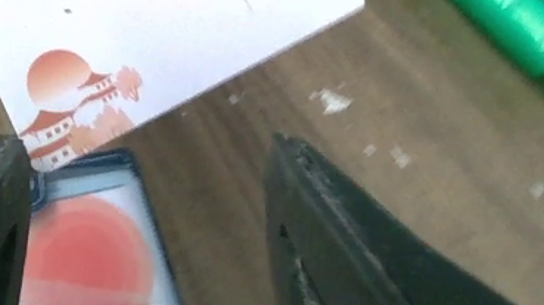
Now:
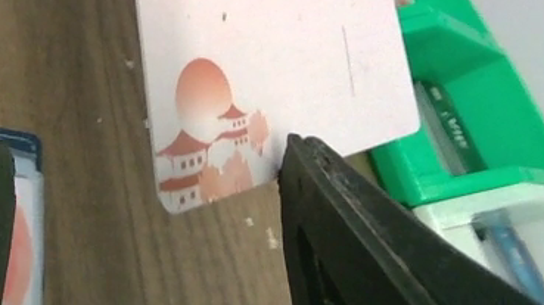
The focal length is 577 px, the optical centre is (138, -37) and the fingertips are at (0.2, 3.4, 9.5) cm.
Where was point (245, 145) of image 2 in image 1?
[116, 98]
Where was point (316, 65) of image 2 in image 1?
[192, 5]
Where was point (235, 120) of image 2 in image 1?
[98, 83]
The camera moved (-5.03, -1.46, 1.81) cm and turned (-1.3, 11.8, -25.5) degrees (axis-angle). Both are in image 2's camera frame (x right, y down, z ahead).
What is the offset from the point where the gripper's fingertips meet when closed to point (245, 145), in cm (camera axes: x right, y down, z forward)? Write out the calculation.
Same point in image 1: (116, 98)
Lens distortion: small
Without the rotation = (116, 98) rotated by (1.3, -11.8, 25.5) degrees = (-57, 40)
Parallax in x = -57 - 245 = -302 px
Pixels from centre = -57 - 138 = -195 px
Depth = (focal length * move right - pixels from centre * move ahead) / parallax = (577 * (-5.03) - (-195) * 1.81) / (-302) = (-2902.31 - (-352.95)) / (-302) = -2549.36 / (-302) = 8.4 cm
Right of the camera = (x - centre x) * depth / focal length = (245 - 138) * 8.4 / 577 = 1.6 cm
Down from the camera = (y - centre y) * depth / focal length = (145 - (-37)) * 8.4 / 577 = 2.6 cm
Offset = (right, down, depth) - fingertips = (1.6, 2.6, 8.4) - (0.2, 3.4, 9.5) = (1.4, -0.8, -1.1) cm
Between the fingers? maybe
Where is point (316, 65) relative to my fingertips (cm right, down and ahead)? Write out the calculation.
Same point in image 1: (192, 5)
Lens distortion: small
Without the rotation = (192, 5) rotated by (1.3, -11.8, 25.5) degrees = (56, -15)
Parallax in x = 56 - 316 = -260 px
Pixels from centre = 56 - 138 = -82 px
Depth = (focal length * move right - pixels from centre * move ahead) / parallax = (577 * (-5.03) - (-82) * 1.81) / (-260) = (-2902.31 - (-148.42)) / (-260) = -2753.89 / (-260) = 10.6 cm
Right of the camera = (x - centre x) * depth / focal length = (316 - 138) * 10.6 / 577 = 3.3 cm
Down from the camera = (y - centre y) * depth / focal length = (65 - (-37)) * 10.6 / 577 = 1.9 cm
Offset = (right, down, depth) - fingertips = (3.3, 1.9, 10.6) - (0.2, 3.4, 9.5) = (3.1, -1.5, 1.1) cm
Between the fingers? no
